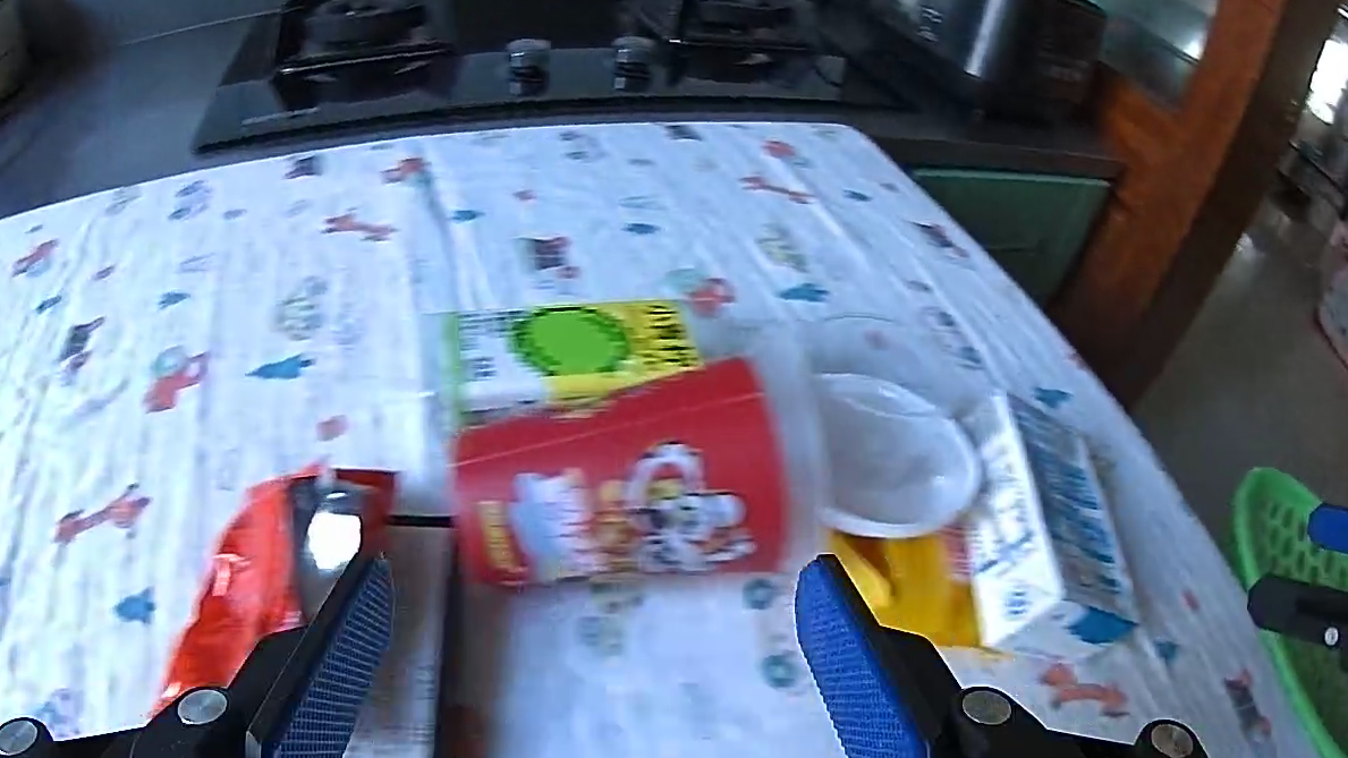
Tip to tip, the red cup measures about 103 millimeters.
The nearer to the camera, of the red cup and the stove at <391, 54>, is the red cup.
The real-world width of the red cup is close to 57 millimeters.
